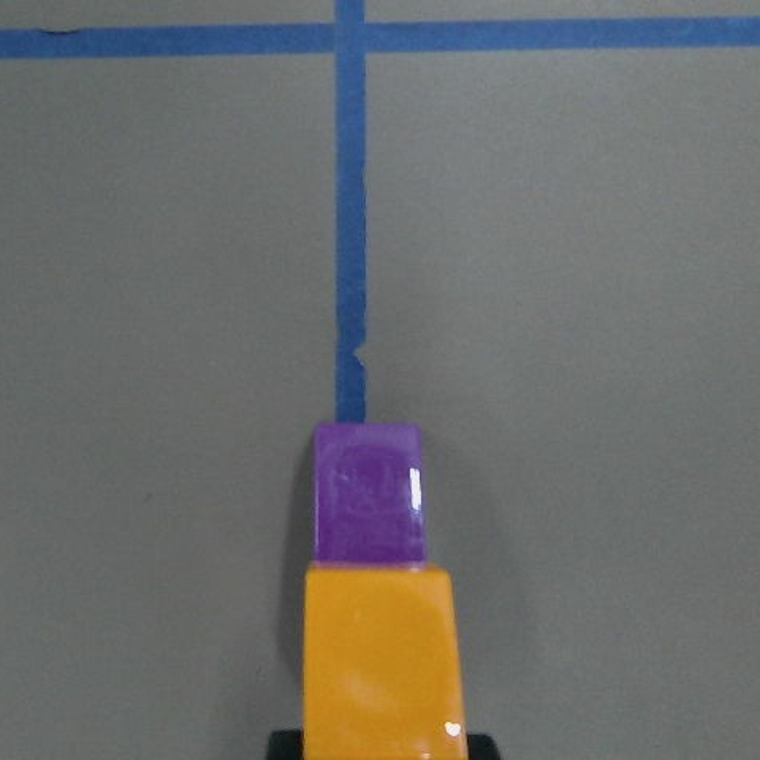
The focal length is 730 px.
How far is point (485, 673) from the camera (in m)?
0.23
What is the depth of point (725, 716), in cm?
22.8
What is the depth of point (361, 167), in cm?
23.7
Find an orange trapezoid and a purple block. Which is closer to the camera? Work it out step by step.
Orange trapezoid: pixel (379, 659), depth ~ 15.0 cm
Purple block: pixel (369, 493), depth ~ 20.2 cm
Comparison: 15.0 < 20.2
Closer to the camera: orange trapezoid
